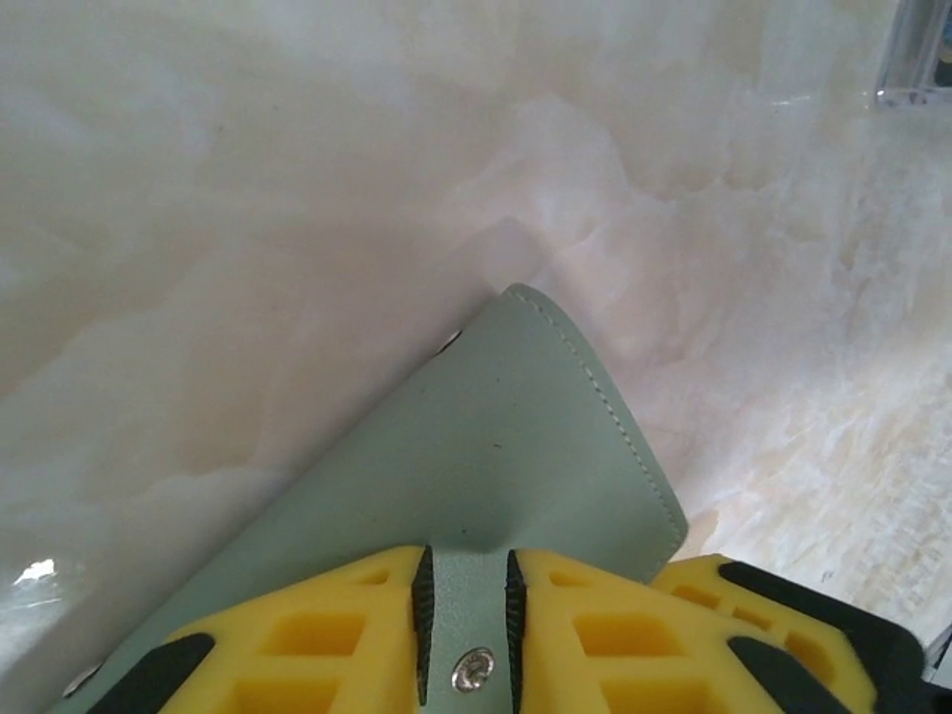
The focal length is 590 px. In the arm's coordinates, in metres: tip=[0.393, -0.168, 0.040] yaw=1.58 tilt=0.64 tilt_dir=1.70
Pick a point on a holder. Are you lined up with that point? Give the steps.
Holder: pixel (476, 446)
Going straight down, the gripper lands at: (454, 559)
Gap right in the picture ≈ 0.006 m
Gap up in the picture ≈ 0.019 m
Picture right, in the arm's axes = (cos(yaw), sin(yaw)) = (cos(1.58), sin(1.58)) = (-0.009, 1.000)
Picture up, in the arm's axes = (-sin(yaw), cos(yaw)) = (-1.000, -0.009)
Move = gap right × picture right + gap up × picture up = 0.006 × (-0.009, 1.000) + 0.019 × (-1.000, -0.009) = (-0.019, 0.006) m
New position = tip + move = (0.393, -0.168) + (-0.019, 0.006) = (0.374, -0.162) m
Length of the move = √((-0.019)² + 0.006²) = 0.01992 m
Lined up (within 0.02 m)? 0.01992 < 0.02, so yes
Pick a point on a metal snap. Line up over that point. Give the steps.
Metal snap: pixel (473, 670)
Going straight down, the gripper lands at: (454, 559)
Gap right in the picture ≈ 0.003 m
Gap up in the picture ≈ -0.025 m
Picture right, in the arm's axes = (cos(yaw), sin(yaw)) = (cos(1.58), sin(1.58)) = (-0.009, 1.000)
Picture up, in the arm's axes = (-sin(yaw), cos(yaw)) = (-1.000, -0.009)
Move = gap right × picture right + gap up × picture up = 0.003 × (-0.009, 1.000) + (-0.025) × (-1.000, -0.009) = (0.025, 0.003) m
New position = tip + move = (0.393, -0.168) + (0.025, 0.003) = (0.418, -0.165) m
Length of the move = √(0.025² + 0.003²) = 0.025 m
Lined up already (within 0.02 m)? 0.025 ≥ 0.02, so no
